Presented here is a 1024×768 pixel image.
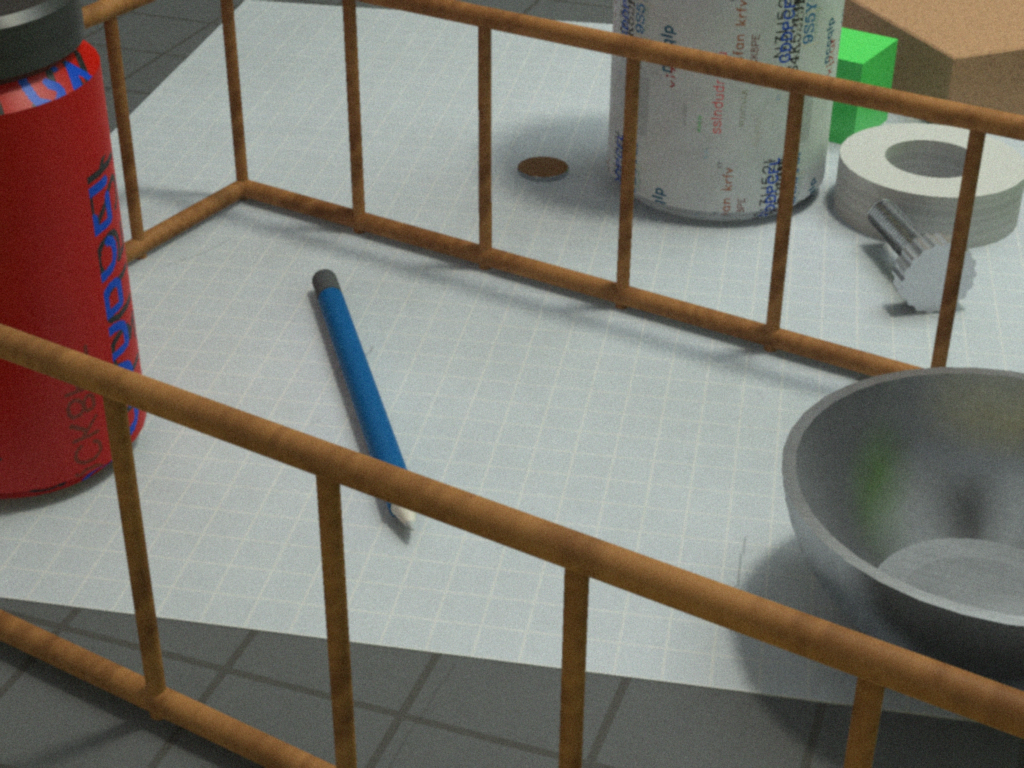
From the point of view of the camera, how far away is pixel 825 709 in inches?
13.66

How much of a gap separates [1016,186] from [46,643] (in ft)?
1.13

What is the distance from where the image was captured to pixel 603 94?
25.56 inches

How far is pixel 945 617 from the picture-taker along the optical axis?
0.32 metres

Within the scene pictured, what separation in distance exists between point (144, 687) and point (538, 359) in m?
0.17

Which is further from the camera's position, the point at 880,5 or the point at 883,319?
the point at 880,5

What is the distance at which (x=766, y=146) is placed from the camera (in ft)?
1.74

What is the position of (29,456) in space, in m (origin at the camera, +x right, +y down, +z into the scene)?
(-0.119, 0.018, 0.398)

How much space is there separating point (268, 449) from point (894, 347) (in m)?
0.25

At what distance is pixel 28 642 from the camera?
1.162 ft

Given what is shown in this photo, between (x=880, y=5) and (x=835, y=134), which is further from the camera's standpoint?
(x=880, y=5)

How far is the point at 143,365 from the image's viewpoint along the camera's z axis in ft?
1.53

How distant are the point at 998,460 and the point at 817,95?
0.11 meters

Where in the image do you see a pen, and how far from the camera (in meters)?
(359, 380), 0.446 meters

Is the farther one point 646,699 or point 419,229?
point 419,229

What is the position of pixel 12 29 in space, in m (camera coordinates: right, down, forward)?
(-0.109, -0.077, 0.351)

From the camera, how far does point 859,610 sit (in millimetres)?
335

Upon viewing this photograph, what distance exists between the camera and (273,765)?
0.33 meters
